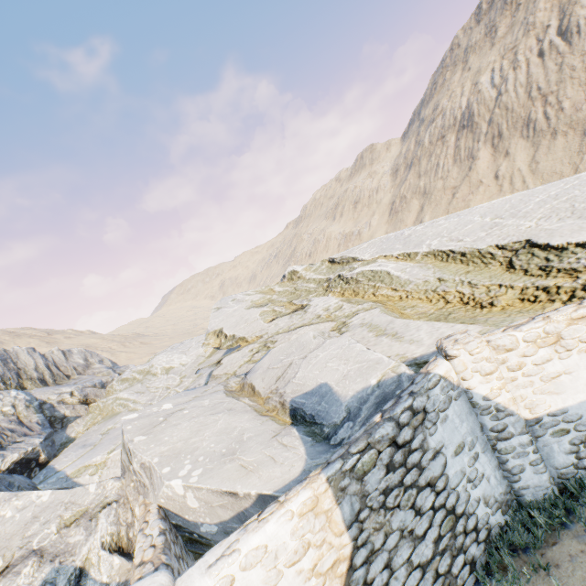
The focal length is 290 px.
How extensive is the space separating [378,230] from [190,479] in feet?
196

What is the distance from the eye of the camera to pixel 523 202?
33.5 feet

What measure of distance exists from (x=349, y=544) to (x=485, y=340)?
13.0 ft

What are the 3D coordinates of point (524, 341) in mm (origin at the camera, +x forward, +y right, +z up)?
(5086, 4013, -834)

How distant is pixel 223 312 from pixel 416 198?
4877 centimetres

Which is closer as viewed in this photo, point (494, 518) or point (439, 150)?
point (494, 518)

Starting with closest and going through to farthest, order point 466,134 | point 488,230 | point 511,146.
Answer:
point 488,230 → point 511,146 → point 466,134

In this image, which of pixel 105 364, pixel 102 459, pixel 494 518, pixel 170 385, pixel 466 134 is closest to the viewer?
pixel 494 518

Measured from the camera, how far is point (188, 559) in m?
5.38

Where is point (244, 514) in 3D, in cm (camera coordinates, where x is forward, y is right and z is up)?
(510, -85, -385)

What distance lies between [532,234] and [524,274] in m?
1.31

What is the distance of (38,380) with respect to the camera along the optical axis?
20.0 metres

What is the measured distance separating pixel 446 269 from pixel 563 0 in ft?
188

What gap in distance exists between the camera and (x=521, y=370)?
5141 mm

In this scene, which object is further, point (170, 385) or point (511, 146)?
point (511, 146)

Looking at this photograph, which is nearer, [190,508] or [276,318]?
[190,508]

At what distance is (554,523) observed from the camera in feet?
15.7

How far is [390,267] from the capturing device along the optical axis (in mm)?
11086

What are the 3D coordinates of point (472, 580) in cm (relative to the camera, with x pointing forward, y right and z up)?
(464, 285, -456)

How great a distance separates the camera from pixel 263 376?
26.0 feet

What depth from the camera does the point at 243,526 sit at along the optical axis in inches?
148

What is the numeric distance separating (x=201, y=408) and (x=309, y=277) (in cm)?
895

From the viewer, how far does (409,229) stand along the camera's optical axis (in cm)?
1266
